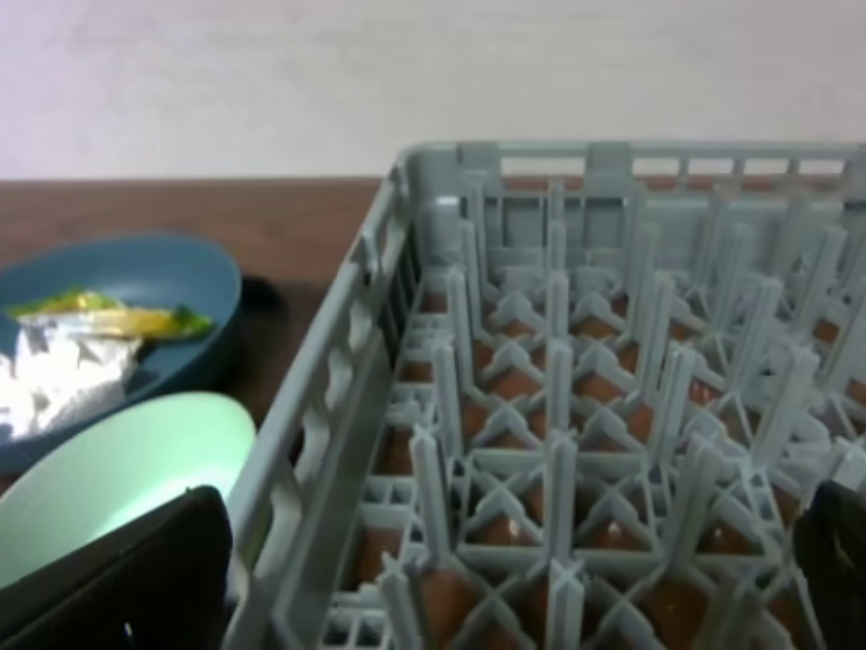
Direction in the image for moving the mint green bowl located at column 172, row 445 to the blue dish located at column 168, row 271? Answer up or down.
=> up
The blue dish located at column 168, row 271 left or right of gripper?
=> left
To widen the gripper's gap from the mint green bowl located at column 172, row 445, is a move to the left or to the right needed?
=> right
